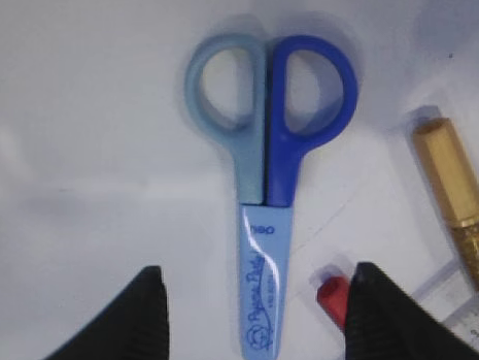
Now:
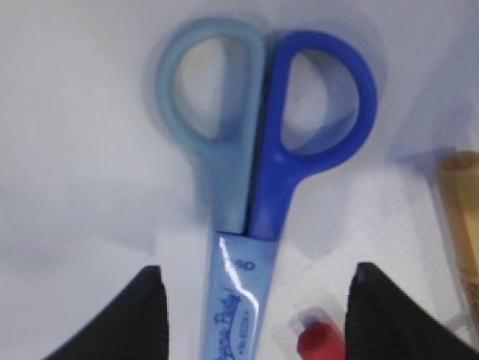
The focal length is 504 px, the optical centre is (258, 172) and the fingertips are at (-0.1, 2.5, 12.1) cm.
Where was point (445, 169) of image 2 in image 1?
[419, 134]
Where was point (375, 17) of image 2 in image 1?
[350, 19]
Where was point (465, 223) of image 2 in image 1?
[440, 176]
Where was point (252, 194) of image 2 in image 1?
[267, 170]
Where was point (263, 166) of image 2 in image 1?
[272, 147]
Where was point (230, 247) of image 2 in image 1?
[252, 215]
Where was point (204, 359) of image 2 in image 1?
[241, 314]
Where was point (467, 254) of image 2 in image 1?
[445, 203]
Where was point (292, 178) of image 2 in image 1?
[297, 154]
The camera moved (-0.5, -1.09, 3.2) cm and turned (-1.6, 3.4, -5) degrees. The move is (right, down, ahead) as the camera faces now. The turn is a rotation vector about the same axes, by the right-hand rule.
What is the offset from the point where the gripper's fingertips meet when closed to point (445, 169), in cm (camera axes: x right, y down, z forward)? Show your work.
Match in image 1: (419, 134)
Lens distortion: small
Corrected for the turn = (419, 134) rotated by (1.6, -3.4, 5) degrees = (390, 133)
Shift in x = 390 - 445 = -55 px
Pixels from centre = 390 - 258 = 132 px
Depth = (focal length * move right - pixels from centre * move ahead) / shift = (504 * (-0.5) - 132 * 3.2) / (-55) = (-252 - 422.4) / (-55) = -674.4 / (-55) = 12.3 cm
Right of the camera = (x - centre x) * depth / focal length = (445 - 258) * 12.3 / 504 = 4.6 cm
Down from the camera = (y - centre y) * depth / focal length = (169 - 172) * 12.3 / 504 = -0.1 cm
Offset = (right, down, depth) - fingertips = (4.6, -0.1, 12.3) - (-0.1, 2.5, 12.1) = (4.7, -2.6, 0.2) cm
Between the fingers? no
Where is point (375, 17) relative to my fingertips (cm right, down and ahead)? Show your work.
Match in image 1: (350, 19)
Lens distortion: small
Corrected for the turn = (350, 19) rotated by (1.6, -3.4, 5) degrees = (334, 12)
Shift in x = 334 - 375 = -41 px
Pixels from centre = 334 - 258 = 76 px
Depth = (focal length * move right - pixels from centre * move ahead) / shift = (504 * (-0.5) - 76 * 3.2) / (-41) = (-252 - 243.2) / (-41) = -495.2 / (-41) = 12.1 cm
Right of the camera = (x - centre x) * depth / focal length = (375 - 258) * 12.1 / 504 = 2.8 cm
Down from the camera = (y - centre y) * depth / focal length = (17 - 172) * 12.1 / 504 = -3.7 cm
Offset = (right, down, depth) - fingertips = (2.8, -3.7, 12.1) - (-0.1, 2.5, 12.1) = (2.9, -6.2, 0.0) cm
Between the fingers? no
